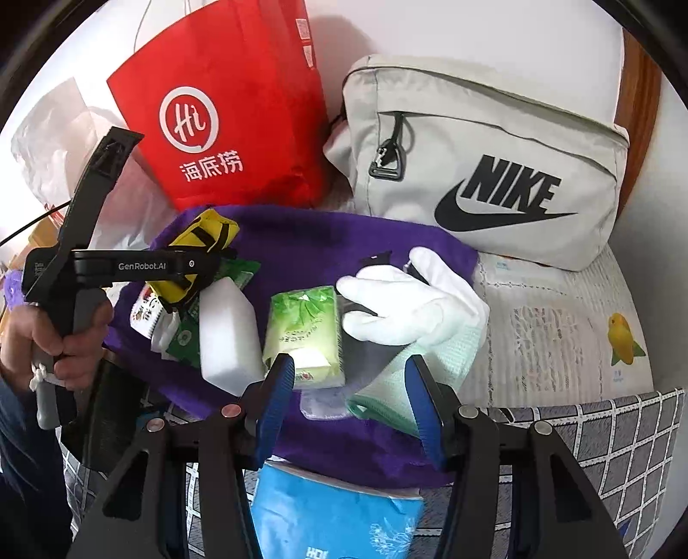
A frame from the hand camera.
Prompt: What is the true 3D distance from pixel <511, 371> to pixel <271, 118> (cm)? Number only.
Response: 30.3

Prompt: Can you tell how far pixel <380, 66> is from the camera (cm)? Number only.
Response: 17.0

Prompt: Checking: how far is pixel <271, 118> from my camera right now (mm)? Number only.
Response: 200

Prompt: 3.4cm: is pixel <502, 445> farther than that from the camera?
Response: Yep

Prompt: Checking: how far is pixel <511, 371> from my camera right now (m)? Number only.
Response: 0.178

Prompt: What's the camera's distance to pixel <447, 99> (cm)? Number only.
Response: 16.8

